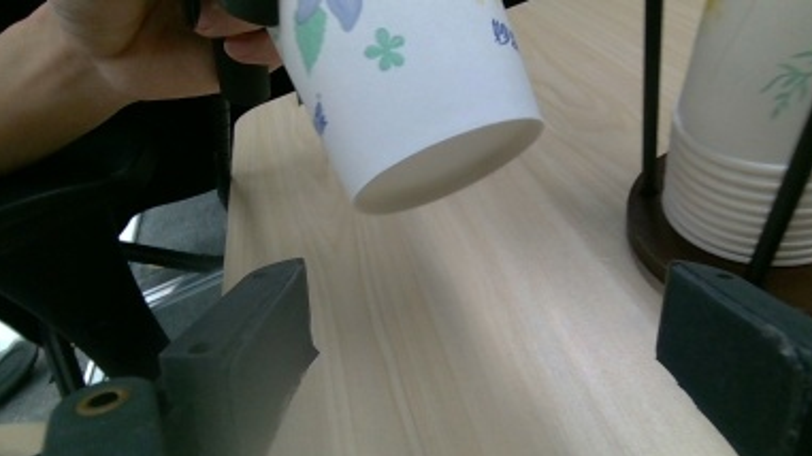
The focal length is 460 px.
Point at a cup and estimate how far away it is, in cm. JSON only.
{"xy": [408, 69], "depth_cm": 9.6}
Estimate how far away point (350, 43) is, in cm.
9.8
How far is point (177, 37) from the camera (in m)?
0.206
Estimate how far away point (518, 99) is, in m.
0.102
